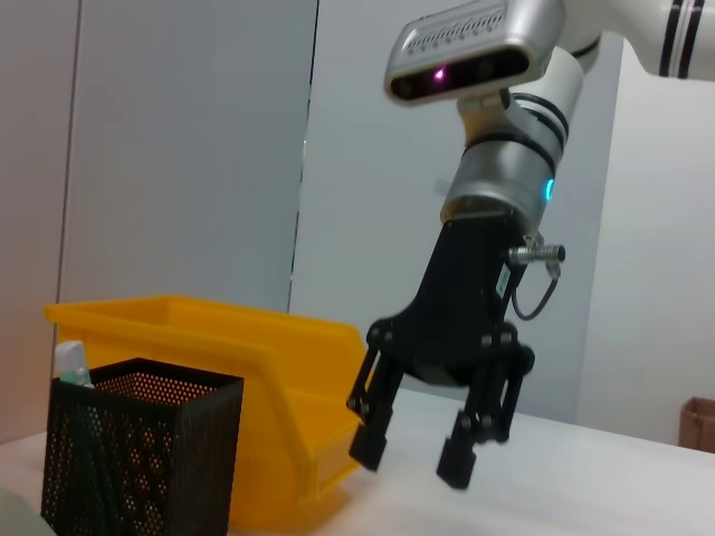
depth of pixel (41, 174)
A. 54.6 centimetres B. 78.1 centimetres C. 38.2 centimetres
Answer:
A. 54.6 centimetres
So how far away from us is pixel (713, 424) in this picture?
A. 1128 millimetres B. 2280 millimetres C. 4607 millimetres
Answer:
B. 2280 millimetres
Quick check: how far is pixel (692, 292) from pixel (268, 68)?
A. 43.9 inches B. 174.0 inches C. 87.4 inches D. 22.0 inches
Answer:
C. 87.4 inches
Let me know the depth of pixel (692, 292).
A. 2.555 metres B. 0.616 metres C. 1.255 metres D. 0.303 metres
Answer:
A. 2.555 metres
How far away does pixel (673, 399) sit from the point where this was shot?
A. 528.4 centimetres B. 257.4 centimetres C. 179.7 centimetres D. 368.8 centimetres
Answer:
B. 257.4 centimetres
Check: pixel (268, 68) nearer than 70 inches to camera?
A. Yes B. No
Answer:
A. Yes
